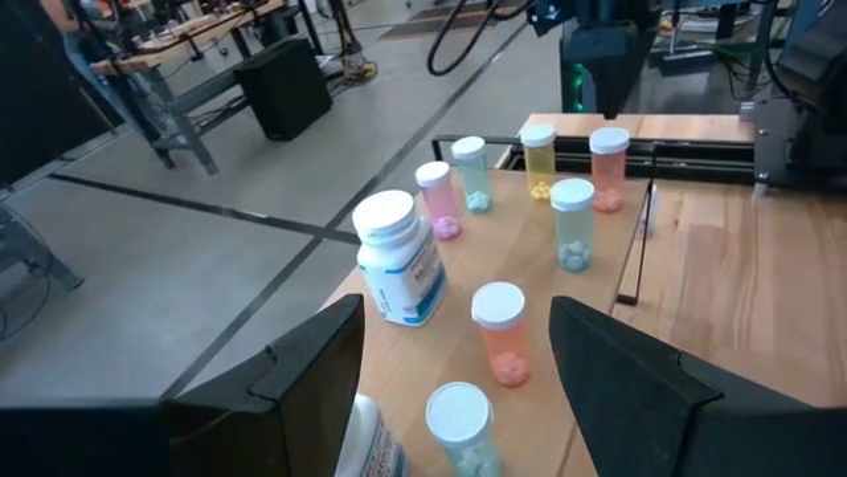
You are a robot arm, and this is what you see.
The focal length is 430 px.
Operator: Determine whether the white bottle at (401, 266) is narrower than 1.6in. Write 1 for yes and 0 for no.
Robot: 0
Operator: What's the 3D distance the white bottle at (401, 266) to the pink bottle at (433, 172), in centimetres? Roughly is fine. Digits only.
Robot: 10
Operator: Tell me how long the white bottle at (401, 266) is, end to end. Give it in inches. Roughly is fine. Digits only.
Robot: 4
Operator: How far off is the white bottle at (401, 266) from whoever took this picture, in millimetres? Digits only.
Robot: 259
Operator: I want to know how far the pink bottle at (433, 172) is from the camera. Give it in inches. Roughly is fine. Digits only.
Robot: 13
